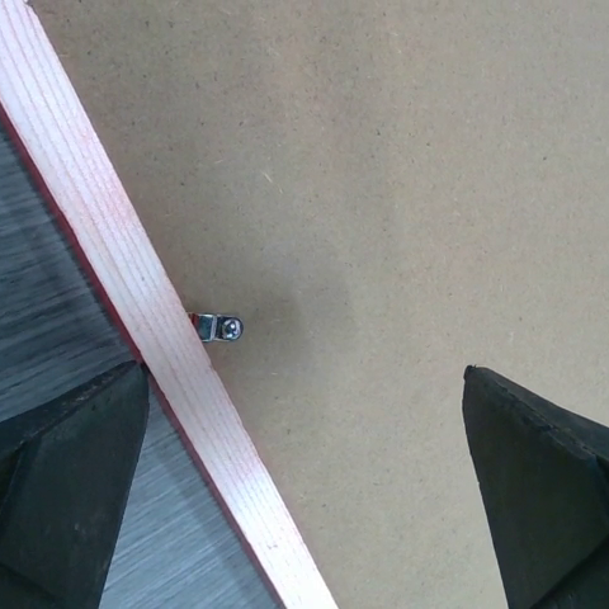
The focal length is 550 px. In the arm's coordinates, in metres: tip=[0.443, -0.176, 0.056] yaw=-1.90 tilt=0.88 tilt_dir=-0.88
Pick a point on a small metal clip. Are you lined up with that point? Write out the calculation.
Small metal clip: pixel (217, 325)
Where the gripper would land, going straight down: (264, 356)
Offset right in the picture ≈ -0.015 m
Offset up in the picture ≈ 0.011 m
Picture right, in the arm's axes = (cos(yaw), sin(yaw)) = (cos(-1.90), sin(-1.90)) = (-0.323, -0.946)
Picture up, in the arm's axes = (-sin(yaw), cos(yaw)) = (0.946, -0.323)
Move = offset right · picture right + offset up · picture up = -0.015 · (-0.323, -0.946) + 0.011 · (0.946, -0.323) = (0.015, 0.011) m
New position = tip + move = (0.443, -0.176) + (0.015, 0.011) = (0.458, -0.165) m
Length of the move = √(0.015² + 0.011²) = 0.019 m
Lined up (within 0.02 m)? 0.019 < 0.02, so yes
